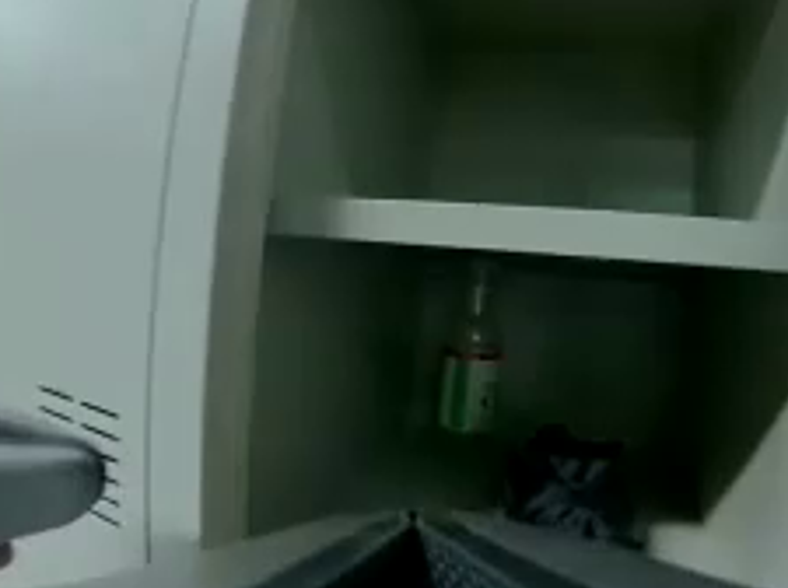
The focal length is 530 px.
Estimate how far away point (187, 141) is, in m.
0.208
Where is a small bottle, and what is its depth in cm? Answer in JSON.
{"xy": [474, 355], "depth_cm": 51.3}
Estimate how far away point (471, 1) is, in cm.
45.6
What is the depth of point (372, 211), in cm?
24.5
